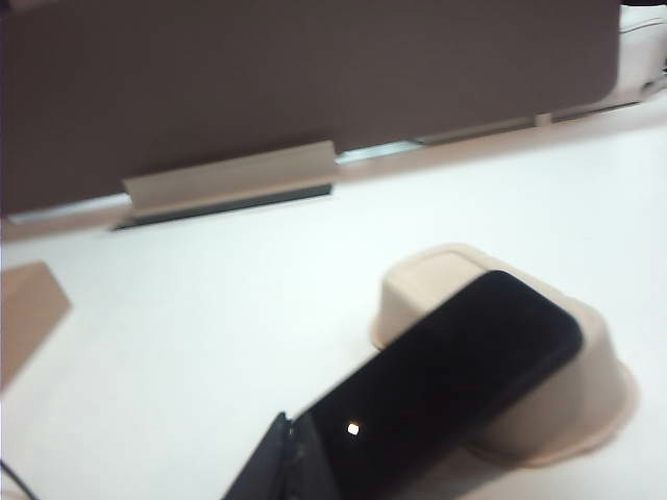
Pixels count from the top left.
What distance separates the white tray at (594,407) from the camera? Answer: 25.7 centimetres
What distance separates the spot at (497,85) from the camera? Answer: 70.9 centimetres
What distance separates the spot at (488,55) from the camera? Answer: 68.6 centimetres
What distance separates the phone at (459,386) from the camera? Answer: 23.9 centimetres
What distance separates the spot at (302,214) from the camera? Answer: 64.7 centimetres
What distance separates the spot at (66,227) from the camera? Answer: 84.8 centimetres
